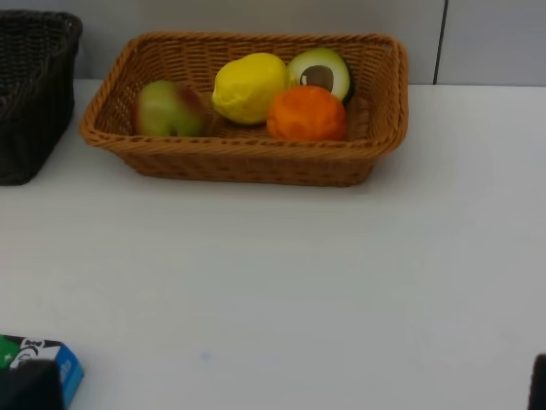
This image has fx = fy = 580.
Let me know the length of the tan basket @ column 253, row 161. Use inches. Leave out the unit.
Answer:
11.6
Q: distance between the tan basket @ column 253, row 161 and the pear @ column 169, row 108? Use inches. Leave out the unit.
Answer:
3.5
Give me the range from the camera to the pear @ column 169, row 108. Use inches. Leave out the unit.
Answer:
20.8
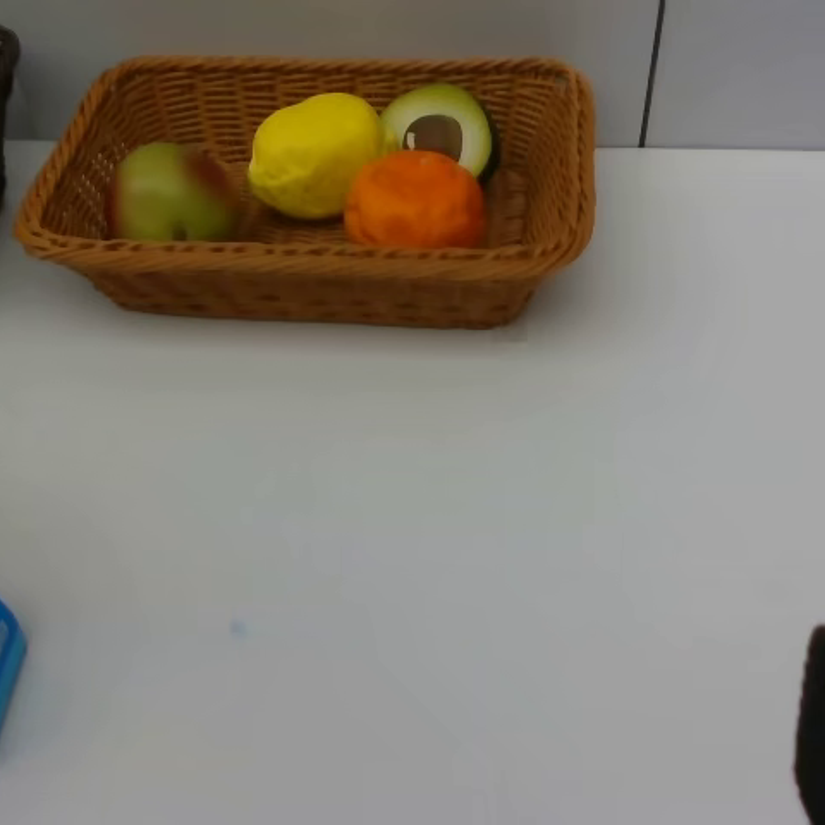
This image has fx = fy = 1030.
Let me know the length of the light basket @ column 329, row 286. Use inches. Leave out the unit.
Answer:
11.6
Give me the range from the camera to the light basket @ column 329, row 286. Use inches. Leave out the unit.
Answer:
20.7
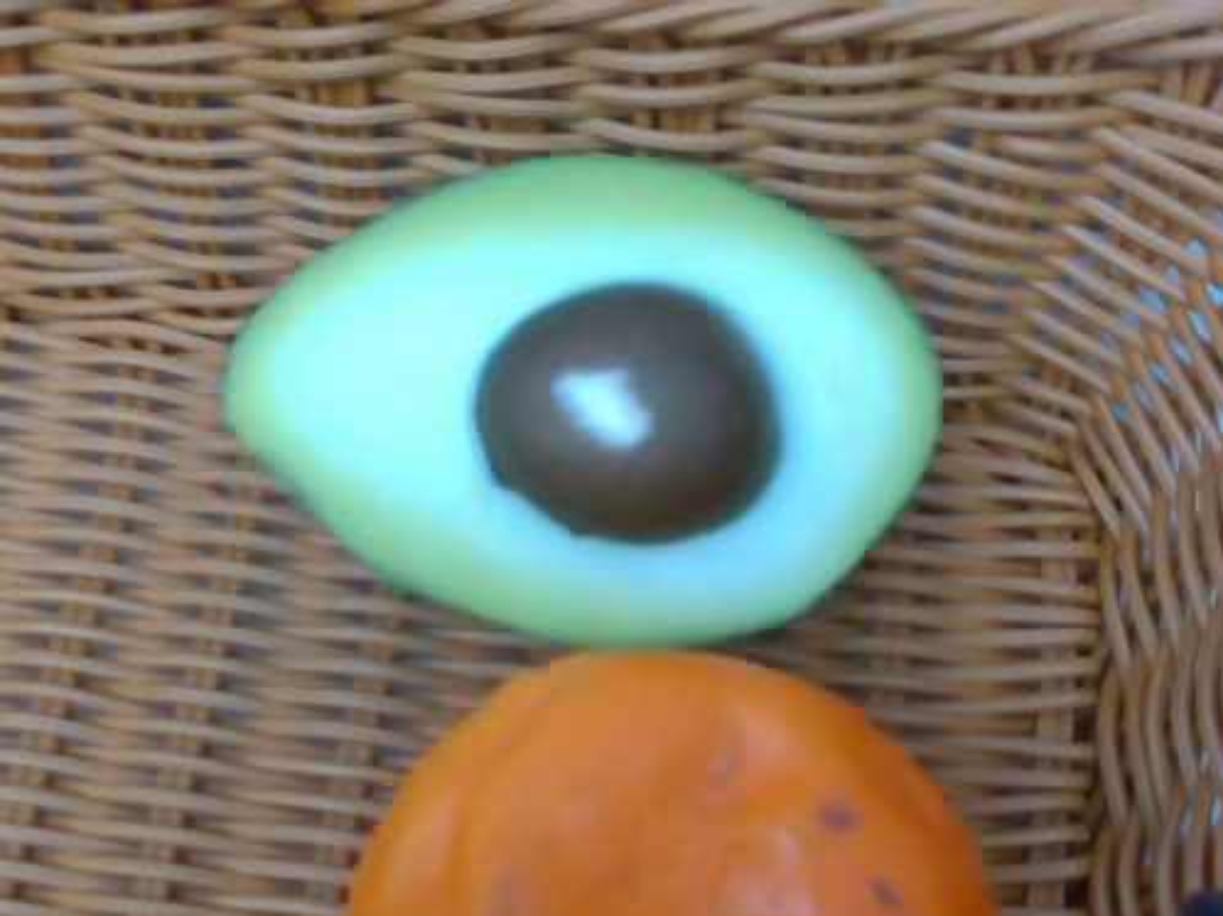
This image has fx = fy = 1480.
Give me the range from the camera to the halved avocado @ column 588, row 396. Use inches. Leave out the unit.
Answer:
7.0
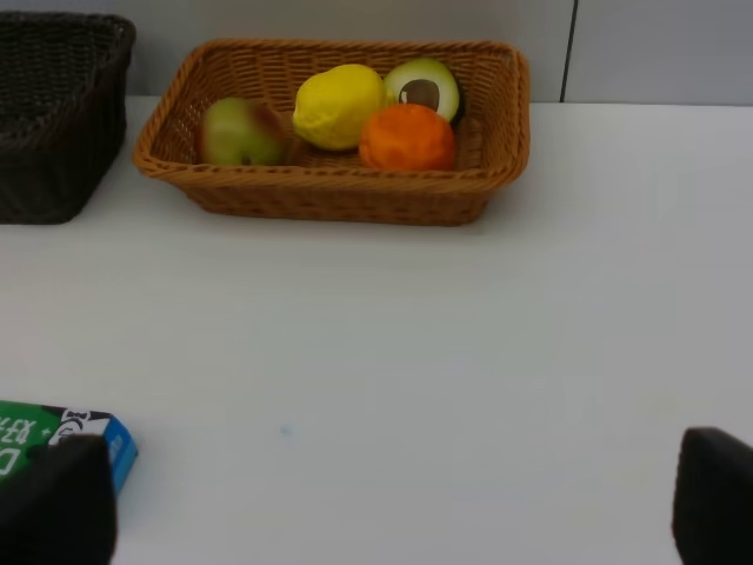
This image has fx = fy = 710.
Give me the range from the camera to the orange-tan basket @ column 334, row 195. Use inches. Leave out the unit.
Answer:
20.7
